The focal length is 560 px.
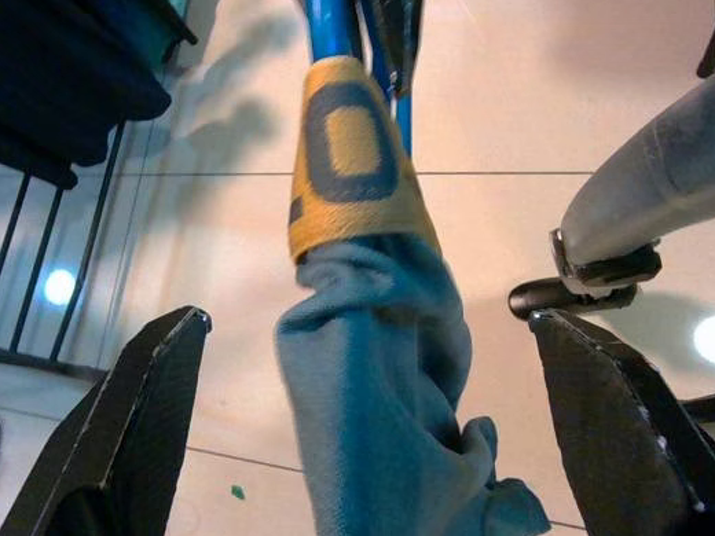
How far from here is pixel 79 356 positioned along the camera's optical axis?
3.570 ft

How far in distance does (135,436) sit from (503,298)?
2.857 feet

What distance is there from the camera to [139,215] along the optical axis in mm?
1134

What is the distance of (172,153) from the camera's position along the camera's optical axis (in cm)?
114.9

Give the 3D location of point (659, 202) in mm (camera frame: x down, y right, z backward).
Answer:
(-52, 239, -451)

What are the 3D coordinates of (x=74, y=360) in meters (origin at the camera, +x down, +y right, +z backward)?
(0.187, -0.571, -1.091)

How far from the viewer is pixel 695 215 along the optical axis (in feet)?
1.440

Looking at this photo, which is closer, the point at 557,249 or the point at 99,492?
the point at 99,492

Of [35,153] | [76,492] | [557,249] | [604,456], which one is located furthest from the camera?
[35,153]

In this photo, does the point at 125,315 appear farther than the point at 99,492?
Yes

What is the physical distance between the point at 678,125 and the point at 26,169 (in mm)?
951

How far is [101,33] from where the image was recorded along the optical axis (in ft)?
2.932

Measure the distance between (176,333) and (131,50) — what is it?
102.5 cm

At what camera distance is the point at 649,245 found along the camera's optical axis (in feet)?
2.006

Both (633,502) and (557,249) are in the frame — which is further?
(557,249)

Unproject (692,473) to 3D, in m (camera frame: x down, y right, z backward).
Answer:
(0.025, 0.041, -0.070)

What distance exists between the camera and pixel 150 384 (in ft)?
0.262

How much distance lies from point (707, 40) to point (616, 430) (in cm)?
104.4

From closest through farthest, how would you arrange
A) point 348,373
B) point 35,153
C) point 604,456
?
point 604,456, point 348,373, point 35,153

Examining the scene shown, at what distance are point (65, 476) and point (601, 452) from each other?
0.076 m

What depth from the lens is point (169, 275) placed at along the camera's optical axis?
1.078 metres

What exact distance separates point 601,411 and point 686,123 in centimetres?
38.1

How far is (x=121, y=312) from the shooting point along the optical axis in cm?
108.6
